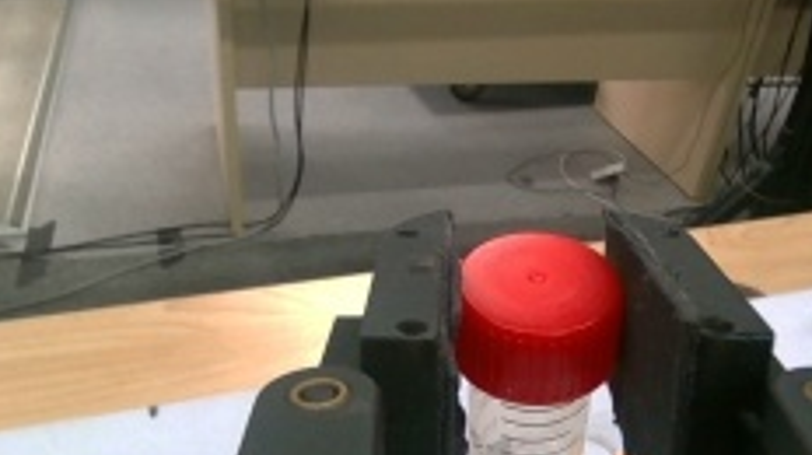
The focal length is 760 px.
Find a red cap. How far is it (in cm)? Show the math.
Position in the image: (540, 288)
Endpoints: (463, 313), (616, 326)
Apparent span = √((616 − 463)² + (326 − 313)²) = 154 px
True span ≈ 1.9 cm
Distance from the camera = focal length × true span / apparent span = 760 × 1.9 / 154 = 9.4 cm
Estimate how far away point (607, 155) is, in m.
2.148
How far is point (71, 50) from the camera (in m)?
2.402
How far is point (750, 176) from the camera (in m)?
1.543
